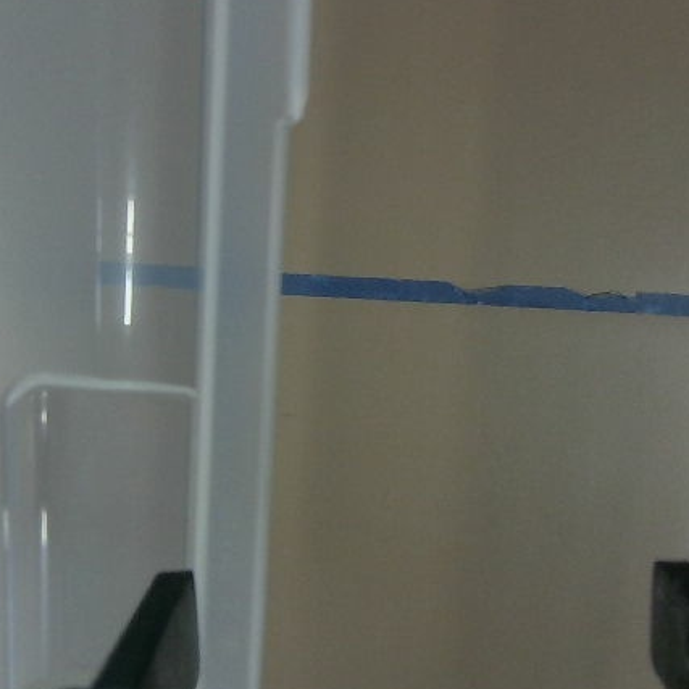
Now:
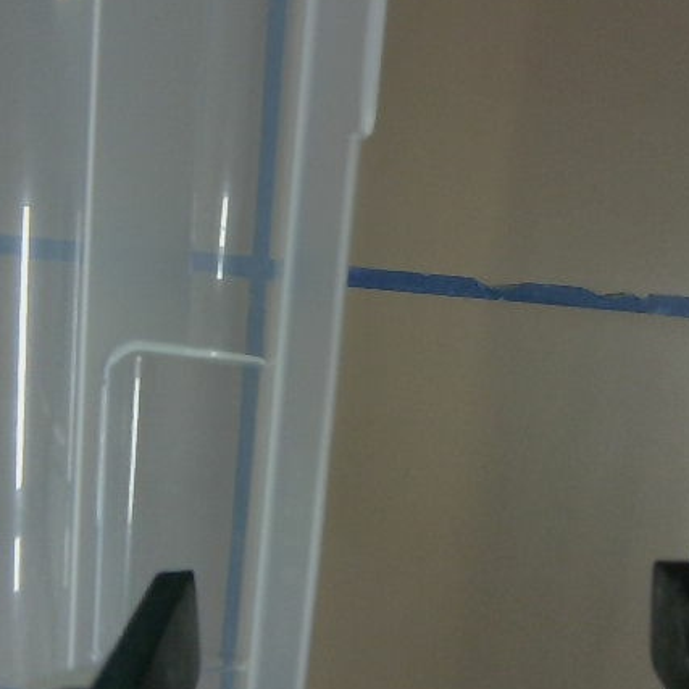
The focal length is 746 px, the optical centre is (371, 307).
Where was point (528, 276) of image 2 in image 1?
[507, 278]
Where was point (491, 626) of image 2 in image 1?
[482, 653]
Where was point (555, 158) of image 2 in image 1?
[532, 151]
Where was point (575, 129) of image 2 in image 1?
[551, 119]
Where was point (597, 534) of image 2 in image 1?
[592, 551]
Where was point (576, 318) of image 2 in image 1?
[561, 321]
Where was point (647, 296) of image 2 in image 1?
[635, 294]
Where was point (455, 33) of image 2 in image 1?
[419, 19]
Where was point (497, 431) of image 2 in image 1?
[481, 445]
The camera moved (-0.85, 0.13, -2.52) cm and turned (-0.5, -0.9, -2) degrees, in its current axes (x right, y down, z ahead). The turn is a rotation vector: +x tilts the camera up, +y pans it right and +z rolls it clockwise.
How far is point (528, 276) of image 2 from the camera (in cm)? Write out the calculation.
In image 1: (507, 278)
Lens distortion: small
With the camera's turn undone = (507, 278) rotated by (0.5, 0.9, 2) degrees = (520, 276)
Disparity in x = 520 − 528 = -8 px, too small to triangulate
Depth by eye ≈ 35.8 cm
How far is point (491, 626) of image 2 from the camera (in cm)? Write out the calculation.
In image 1: (482, 653)
Lens distortion: small
With the camera's turn undone = (482, 653) rotated by (0.5, 0.9, 2) degrees = (482, 650)
Disparity in y = 650 − 626 = 24 px
Pixels from centre = 650 − 307 = 343 px
Depth = (focal length × move down − pixels from centre × move ahead) / disparity = (746 × 0.13 − 343 × (-2.52)) / 24 = (96.98 − (-864.36)) / 24 = 961.34 / 24 = 40.1 cm
